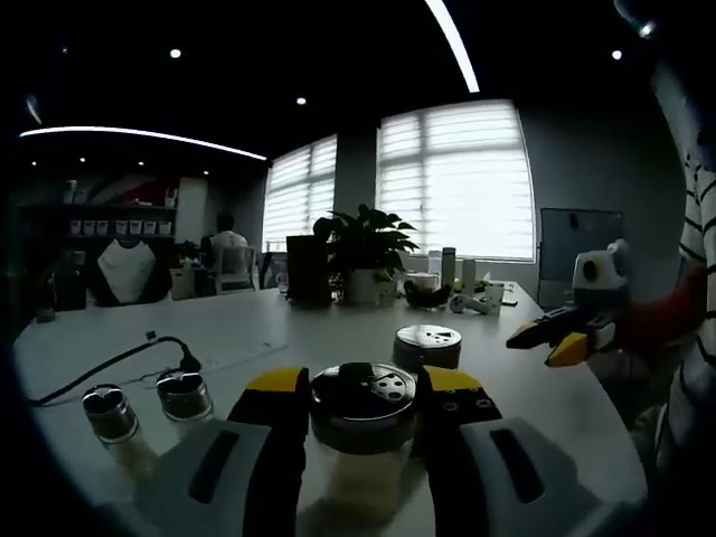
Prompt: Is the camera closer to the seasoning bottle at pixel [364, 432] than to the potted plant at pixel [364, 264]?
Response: yep

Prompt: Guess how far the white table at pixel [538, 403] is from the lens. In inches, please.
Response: 7.9

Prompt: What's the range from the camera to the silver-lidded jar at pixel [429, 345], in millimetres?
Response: 155

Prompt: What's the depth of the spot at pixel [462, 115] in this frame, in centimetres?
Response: 209.0

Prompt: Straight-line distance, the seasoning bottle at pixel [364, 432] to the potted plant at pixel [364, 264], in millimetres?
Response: 773

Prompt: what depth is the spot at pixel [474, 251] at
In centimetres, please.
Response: 215.9

